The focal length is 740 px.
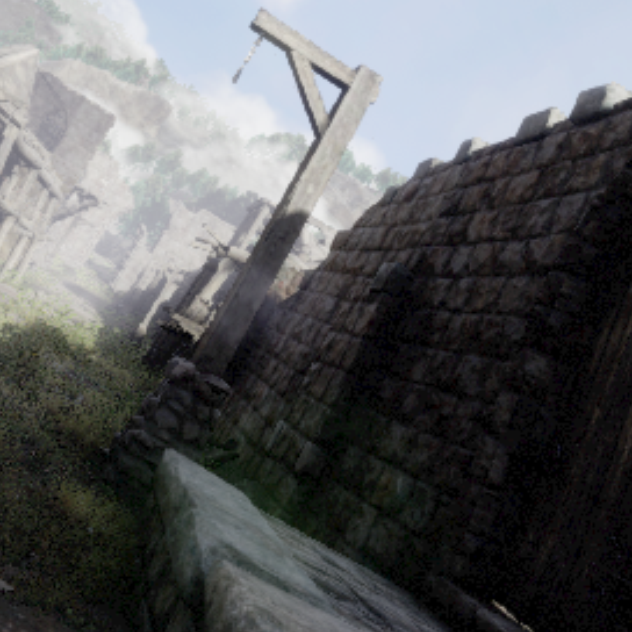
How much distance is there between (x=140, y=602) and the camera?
15.2 feet

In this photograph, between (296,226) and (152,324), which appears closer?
(296,226)

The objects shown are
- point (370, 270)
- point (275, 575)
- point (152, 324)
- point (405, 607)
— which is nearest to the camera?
point (275, 575)

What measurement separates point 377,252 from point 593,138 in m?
4.31

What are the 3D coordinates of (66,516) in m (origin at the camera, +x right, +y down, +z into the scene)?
(-1.61, 1.22, 5.01)

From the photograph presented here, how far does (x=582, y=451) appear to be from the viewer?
20.1 feet

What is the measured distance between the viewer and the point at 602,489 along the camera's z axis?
18.9 ft

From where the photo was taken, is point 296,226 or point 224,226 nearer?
point 296,226

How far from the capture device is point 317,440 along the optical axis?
895 centimetres

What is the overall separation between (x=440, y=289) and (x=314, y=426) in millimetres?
2197

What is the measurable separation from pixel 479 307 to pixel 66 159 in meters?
42.1

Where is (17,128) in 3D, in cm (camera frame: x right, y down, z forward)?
(-1065, -666, 2502)

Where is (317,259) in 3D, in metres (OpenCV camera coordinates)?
(-0.03, -3.12, 37.78)

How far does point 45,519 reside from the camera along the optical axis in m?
5.08

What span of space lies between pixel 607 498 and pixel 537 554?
747 millimetres

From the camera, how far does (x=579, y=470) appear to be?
19.9ft

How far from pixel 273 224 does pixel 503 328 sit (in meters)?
2.39

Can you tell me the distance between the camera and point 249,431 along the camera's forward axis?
1198 centimetres

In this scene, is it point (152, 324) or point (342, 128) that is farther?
point (152, 324)

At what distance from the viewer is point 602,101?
7.04m

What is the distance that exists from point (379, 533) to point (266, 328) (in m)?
7.07

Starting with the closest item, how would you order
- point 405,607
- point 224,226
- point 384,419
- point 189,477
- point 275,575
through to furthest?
point 275,575 → point 189,477 → point 405,607 → point 384,419 → point 224,226

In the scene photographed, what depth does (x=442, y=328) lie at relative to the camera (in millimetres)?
8136
